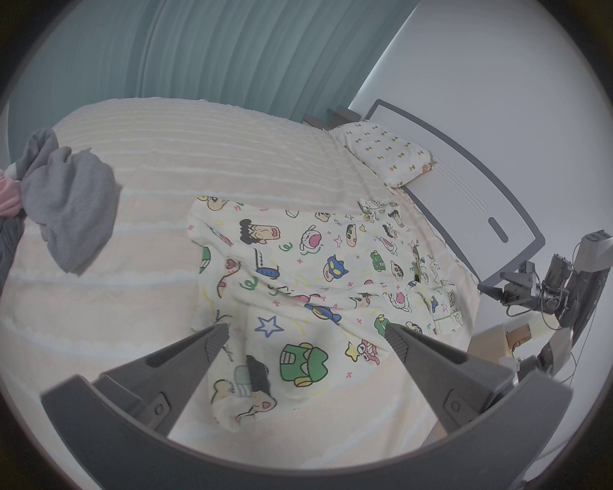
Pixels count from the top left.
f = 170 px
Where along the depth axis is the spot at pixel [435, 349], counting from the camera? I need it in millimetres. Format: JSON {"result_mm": 51}
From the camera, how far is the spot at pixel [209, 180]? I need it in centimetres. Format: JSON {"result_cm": 27.4}
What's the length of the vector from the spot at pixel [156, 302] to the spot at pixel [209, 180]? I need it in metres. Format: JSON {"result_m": 0.233}
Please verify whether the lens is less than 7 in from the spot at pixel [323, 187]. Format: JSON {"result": false}
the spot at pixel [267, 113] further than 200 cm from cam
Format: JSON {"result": false}
